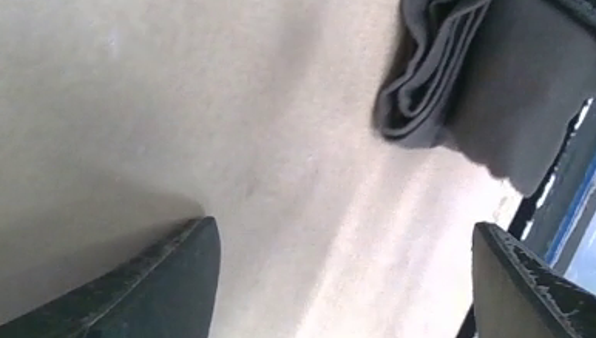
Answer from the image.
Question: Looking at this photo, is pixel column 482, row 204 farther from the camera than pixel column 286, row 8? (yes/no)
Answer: yes

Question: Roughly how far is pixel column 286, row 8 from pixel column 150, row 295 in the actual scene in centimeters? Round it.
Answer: 7 centimetres

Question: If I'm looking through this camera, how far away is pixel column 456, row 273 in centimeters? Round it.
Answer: 30 centimetres

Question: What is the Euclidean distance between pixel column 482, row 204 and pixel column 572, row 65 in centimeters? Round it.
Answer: 13 centimetres

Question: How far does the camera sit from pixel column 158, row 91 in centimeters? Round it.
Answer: 13 centimetres

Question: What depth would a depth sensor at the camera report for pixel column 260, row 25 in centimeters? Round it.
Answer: 14 centimetres

